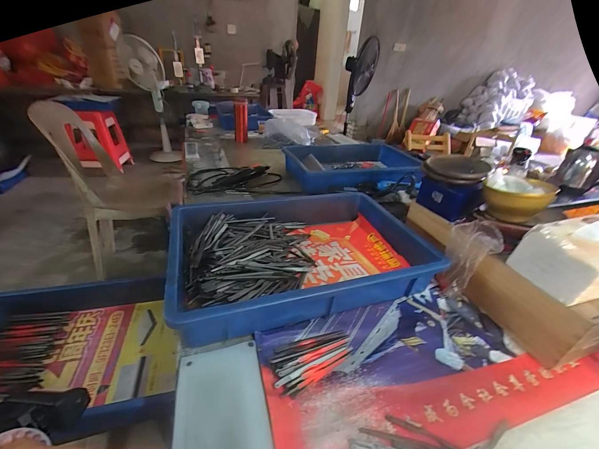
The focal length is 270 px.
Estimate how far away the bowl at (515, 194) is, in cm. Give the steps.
Edges: (483, 181), (556, 196)
Physical size ≈ 12.6 cm
Size in the image = √((556 − 483)² + (196 − 181)²) = 75 px
Distance = focal length × physical size / size in the image = 270 × 12.6 / 75 = 45.4 cm
